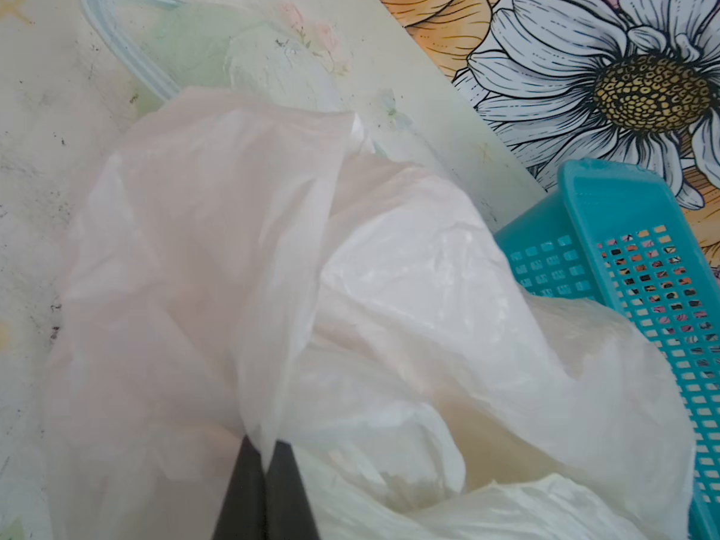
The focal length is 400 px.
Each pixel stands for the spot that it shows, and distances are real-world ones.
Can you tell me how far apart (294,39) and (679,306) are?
46.5 cm

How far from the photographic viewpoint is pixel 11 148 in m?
0.16

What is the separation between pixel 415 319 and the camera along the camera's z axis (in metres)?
0.12

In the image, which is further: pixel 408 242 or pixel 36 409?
pixel 36 409

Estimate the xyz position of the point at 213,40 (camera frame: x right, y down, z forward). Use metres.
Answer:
(-0.108, -0.160, 0.271)

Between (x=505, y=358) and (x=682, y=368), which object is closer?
(x=505, y=358)

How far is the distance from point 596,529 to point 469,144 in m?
0.39

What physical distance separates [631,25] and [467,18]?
0.15 metres

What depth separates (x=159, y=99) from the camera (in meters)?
0.23

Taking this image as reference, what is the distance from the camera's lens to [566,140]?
0.56 metres

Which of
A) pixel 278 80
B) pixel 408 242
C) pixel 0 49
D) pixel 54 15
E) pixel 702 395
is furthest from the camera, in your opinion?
pixel 702 395

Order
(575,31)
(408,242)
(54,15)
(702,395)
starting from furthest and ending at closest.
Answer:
(702,395) → (575,31) → (54,15) → (408,242)

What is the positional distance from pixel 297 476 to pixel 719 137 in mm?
604

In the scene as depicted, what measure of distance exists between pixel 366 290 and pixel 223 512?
2.36 inches

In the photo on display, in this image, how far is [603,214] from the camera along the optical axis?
20.11 inches

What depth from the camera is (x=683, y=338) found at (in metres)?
0.50

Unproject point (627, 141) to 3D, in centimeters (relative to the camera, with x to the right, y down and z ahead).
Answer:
(30.0, -14.4, 54.1)

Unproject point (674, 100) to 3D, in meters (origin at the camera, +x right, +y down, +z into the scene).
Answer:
(0.320, -0.170, 0.498)

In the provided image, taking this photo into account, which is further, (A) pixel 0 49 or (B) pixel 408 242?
(A) pixel 0 49

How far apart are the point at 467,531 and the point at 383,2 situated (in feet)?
1.67

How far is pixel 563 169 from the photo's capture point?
33.2 cm

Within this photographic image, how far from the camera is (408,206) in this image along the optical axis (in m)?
0.11

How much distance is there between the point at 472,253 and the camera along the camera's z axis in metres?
0.13
